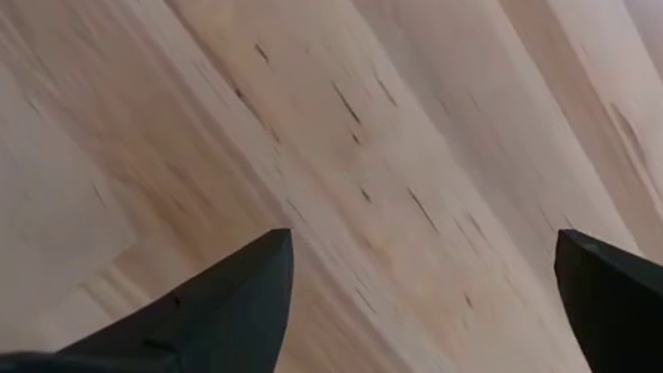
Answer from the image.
Q1. Where along the depth axis is the surface at (614, 324), counting from the camera? Report lengths in m.
A1. 0.079

Q2. Estimate how far from the lens the surface at (650, 77) is. Report lengths in m.
A2. 0.176

Q3. distance camera the surface at (123, 50)
Report lengths in m.
A3. 0.143

Q4. the depth at the surface at (431, 39)? Report lengths in m.
A4. 0.158

Q5. Can you measure the surface at (614, 324) to the surface at (151, 201)? Report lengths in m.
A5. 0.127

Q6. does the camera sit more than 0.1 m from the surface at (151, 201)
Reply YES or NO.
A6. YES

